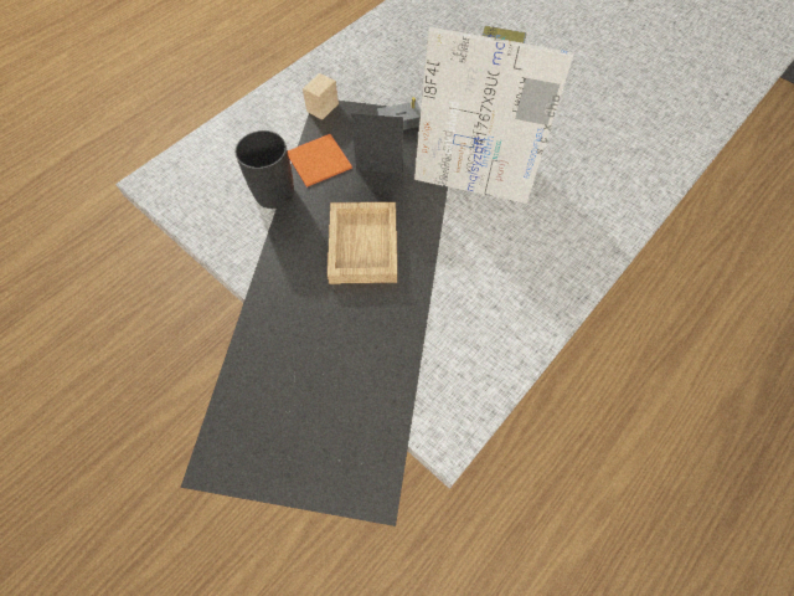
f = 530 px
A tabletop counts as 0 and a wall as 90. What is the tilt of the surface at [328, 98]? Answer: 89 deg
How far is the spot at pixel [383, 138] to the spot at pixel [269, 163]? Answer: 16.1 centimetres
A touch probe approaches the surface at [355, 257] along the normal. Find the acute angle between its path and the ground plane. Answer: 90 deg
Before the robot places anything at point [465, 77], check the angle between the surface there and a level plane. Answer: 80 deg
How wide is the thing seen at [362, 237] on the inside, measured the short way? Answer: 6.7 centimetres
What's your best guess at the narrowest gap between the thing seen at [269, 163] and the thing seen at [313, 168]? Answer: 1.6 centimetres
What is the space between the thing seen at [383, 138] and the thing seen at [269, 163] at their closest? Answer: 8.8 centimetres
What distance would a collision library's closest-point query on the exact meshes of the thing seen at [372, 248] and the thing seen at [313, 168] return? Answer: 5.8 centimetres
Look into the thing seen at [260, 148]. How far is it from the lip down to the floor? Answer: 8.2 centimetres
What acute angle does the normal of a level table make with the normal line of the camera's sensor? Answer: 28 deg
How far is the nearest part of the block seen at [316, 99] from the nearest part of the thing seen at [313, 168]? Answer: 3.5 centimetres
